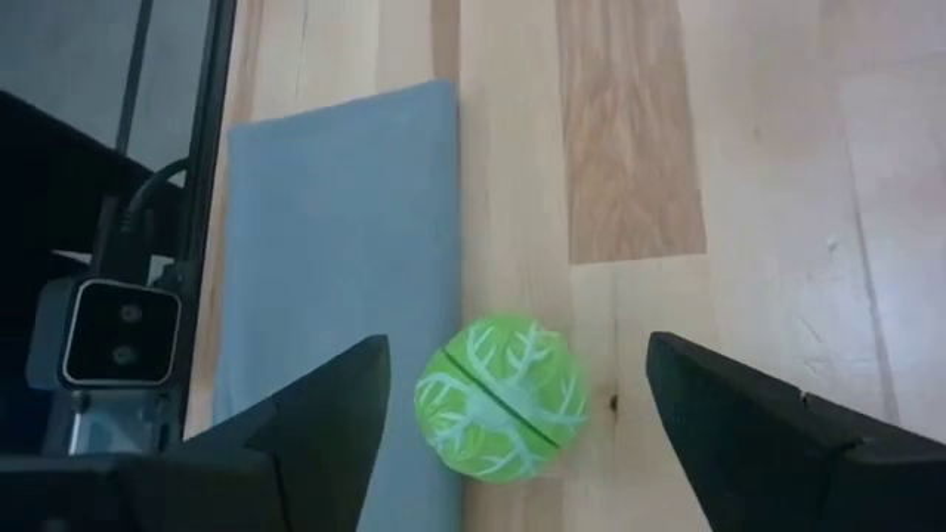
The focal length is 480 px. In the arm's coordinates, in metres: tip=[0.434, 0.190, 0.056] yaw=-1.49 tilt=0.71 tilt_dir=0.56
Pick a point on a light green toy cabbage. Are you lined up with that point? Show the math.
Light green toy cabbage: at (503, 398)
Spot straight below the gripper: (551, 359)
Error right in the picture ≈ -0.012 m
Error up in the picture ≈ -0.011 m
Picture right, in the arm's axes = (cos(yaw), sin(yaw)) = (cos(-1.49), sin(-1.49)) = (0.081, -0.997)
Picture up, in the arm's axes = (-sin(yaw), cos(yaw)) = (0.997, 0.081)
Move = error right × picture right + error up × picture up = -0.012 × (0.081, -0.997) + (-0.011) × (0.997, 0.081) = (-0.012, 0.011) m
New position = tip + move = (0.434, 0.190) + (-0.012, 0.011) = (0.422, 0.201) m
Length of the move = √((-0.012)² + 0.011²) = 0.016 m
Lined up (within 0.02 m)? 0.016 < 0.02, so yes
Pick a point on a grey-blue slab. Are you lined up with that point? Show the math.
Grey-blue slab: at (340, 253)
Spot straight below the gripper: (551, 359)
Error right in the picture ≈ -0.091 m
Error up in the picture ≈ 0.046 m
Picture right, in the arm's axes = (cos(yaw), sin(yaw)) = (cos(-1.49), sin(-1.49)) = (0.081, -0.997)
Picture up, in the arm's axes = (-sin(yaw), cos(yaw)) = (0.997, 0.081)
Move = error right × picture right + error up × picture up = -0.091 × (0.081, -0.997) + 0.046 × (0.997, 0.081) = (0.038, 0.094) m
New position = tip + move = (0.434, 0.190) + (0.038, 0.094) = (0.472, 0.284) m
Length of the move = √(0.038² + 0.094²) = 0.101 m
Lined up (within 0.02 m)? 0.101 ≥ 0.02, so no
